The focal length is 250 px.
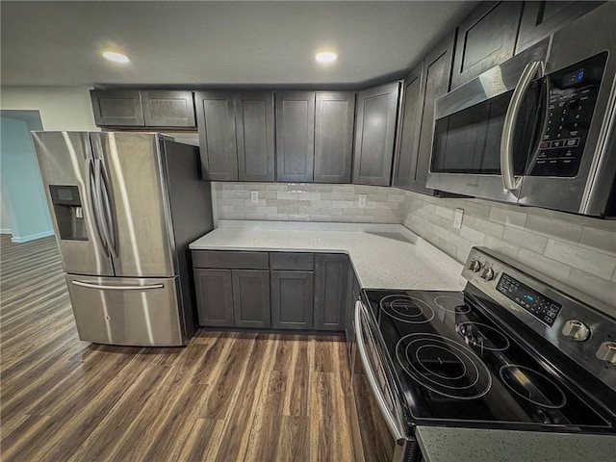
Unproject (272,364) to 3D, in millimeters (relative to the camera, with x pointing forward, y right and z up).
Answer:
(2047, -286, -1084)

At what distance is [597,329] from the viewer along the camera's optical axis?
2.33ft

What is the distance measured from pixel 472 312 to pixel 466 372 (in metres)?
0.46

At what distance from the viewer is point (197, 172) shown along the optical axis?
2.31 meters

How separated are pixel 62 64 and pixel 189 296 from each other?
2022 millimetres

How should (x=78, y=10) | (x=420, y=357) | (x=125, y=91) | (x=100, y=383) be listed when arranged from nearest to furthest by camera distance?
(x=420, y=357), (x=78, y=10), (x=100, y=383), (x=125, y=91)

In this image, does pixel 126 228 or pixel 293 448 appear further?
pixel 126 228

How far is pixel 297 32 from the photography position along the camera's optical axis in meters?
1.36

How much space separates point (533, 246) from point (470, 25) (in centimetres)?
97

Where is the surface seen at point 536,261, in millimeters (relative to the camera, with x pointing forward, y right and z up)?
(1019, 925, -123)

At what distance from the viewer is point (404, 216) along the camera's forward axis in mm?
2572

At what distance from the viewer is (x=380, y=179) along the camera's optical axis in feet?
6.93

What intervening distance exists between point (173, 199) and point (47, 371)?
1638 millimetres

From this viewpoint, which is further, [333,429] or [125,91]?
[125,91]

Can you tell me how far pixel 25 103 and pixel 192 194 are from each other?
2.13 m

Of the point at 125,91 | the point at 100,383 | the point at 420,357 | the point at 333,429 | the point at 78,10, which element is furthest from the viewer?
the point at 125,91

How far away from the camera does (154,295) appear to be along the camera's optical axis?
204cm

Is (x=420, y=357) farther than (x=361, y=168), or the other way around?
(x=361, y=168)

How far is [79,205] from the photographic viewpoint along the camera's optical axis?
192 cm

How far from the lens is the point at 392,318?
3.69ft

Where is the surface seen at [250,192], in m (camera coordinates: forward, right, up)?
(2.65, -0.60, 0.40)

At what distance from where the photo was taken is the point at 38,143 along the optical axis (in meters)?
1.80

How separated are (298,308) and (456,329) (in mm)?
1439
